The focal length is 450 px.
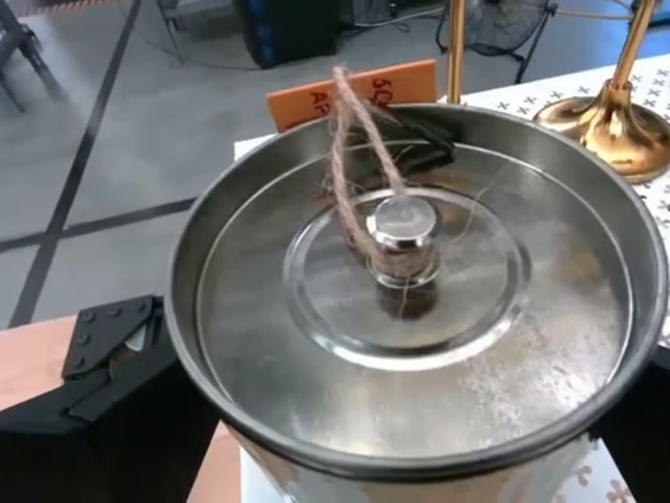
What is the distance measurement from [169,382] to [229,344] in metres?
0.015

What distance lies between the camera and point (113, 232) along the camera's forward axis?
1.840m

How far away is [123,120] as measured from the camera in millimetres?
2451

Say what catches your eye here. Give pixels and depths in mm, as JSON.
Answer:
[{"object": "bases", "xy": [613, 133], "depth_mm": 198}, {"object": "silver lidded tin", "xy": [412, 292], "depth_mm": 92}]

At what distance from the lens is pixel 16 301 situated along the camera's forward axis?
1.665 meters

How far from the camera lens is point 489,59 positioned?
2394mm

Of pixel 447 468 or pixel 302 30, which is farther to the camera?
pixel 302 30

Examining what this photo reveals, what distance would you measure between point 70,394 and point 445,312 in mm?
65

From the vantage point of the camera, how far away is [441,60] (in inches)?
97.34

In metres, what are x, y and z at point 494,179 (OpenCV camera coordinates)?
(0.041, -0.018, 0.114)

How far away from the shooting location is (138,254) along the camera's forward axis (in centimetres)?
173.1

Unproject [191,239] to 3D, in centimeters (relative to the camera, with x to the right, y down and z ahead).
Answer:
(-3.2, -0.3, 10.2)

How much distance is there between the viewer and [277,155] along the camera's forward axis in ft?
0.389

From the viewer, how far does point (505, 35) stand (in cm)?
222.0

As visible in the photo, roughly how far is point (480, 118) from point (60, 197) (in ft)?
7.600

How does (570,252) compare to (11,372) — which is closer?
(570,252)

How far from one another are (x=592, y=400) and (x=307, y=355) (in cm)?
4.9

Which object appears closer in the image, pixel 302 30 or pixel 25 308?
pixel 25 308
